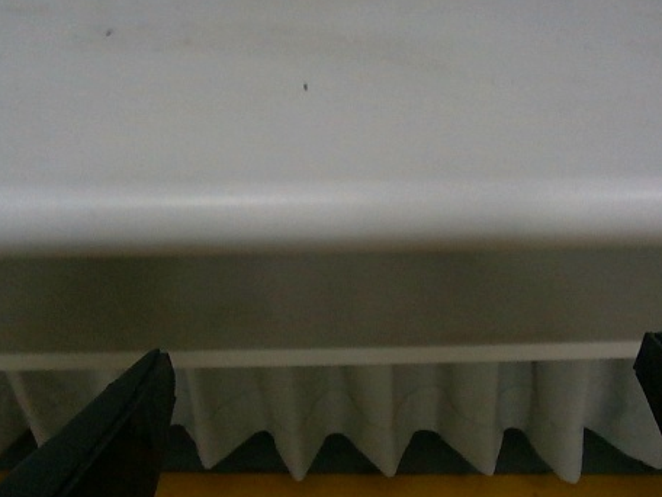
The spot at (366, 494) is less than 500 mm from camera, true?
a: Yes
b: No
b: No
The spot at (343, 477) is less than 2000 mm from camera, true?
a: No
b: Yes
b: Yes
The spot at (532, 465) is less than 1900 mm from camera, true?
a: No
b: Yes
b: Yes
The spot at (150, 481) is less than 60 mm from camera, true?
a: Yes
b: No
b: No
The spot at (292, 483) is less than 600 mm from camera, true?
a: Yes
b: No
b: No
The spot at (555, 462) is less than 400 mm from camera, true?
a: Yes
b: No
b: No
